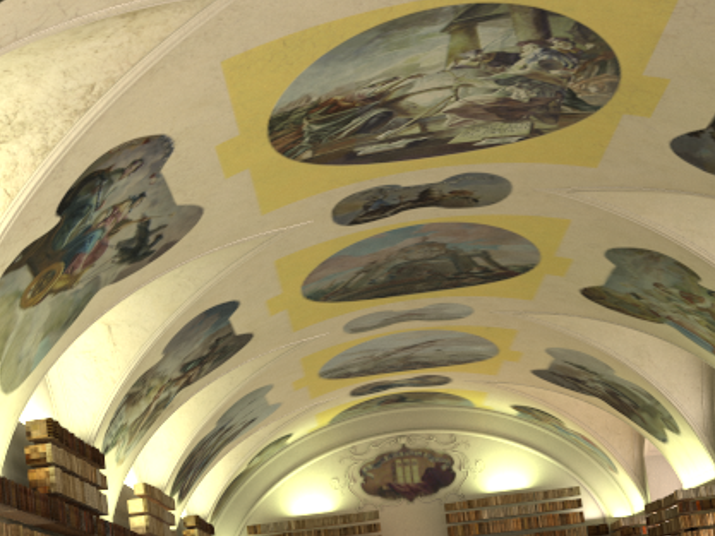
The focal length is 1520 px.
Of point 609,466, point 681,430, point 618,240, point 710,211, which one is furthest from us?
point 609,466

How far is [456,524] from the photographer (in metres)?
39.3

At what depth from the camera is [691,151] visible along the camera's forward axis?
60.3 feet

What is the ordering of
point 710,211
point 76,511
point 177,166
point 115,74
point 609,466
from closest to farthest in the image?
point 115,74
point 177,166
point 76,511
point 710,211
point 609,466

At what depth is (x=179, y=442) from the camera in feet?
97.2

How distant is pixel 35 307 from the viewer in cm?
1648

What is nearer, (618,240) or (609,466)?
(618,240)

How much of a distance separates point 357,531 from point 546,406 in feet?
18.9

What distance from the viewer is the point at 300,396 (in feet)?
111

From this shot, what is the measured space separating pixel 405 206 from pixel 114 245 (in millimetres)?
5302

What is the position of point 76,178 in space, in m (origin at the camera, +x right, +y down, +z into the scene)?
(-2.74, -0.88, 14.78)

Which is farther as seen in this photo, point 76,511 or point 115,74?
point 76,511

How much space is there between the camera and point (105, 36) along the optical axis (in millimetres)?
13028

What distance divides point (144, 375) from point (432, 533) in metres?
18.0

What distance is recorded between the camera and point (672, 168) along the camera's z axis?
19079mm

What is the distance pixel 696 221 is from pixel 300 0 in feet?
30.6

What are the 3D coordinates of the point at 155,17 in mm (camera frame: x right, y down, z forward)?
(-1725, -2123, 13028)

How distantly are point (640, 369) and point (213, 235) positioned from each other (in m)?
12.8

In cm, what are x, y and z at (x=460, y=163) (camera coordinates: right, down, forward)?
(127, -130, 1960)

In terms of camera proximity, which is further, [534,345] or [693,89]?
[534,345]

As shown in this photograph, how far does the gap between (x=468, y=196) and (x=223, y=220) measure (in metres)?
3.82

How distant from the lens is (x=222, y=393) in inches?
1146

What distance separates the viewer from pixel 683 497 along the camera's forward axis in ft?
96.9
